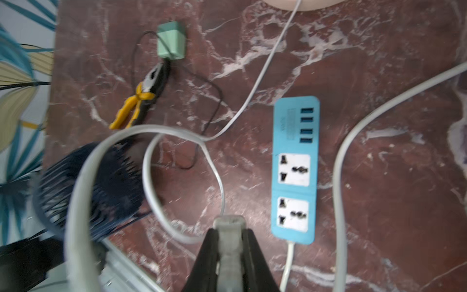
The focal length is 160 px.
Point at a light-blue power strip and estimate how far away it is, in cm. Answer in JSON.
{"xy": [295, 139], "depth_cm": 19.0}
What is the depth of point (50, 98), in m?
0.468
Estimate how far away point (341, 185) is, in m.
0.200
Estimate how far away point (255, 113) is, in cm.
23.9
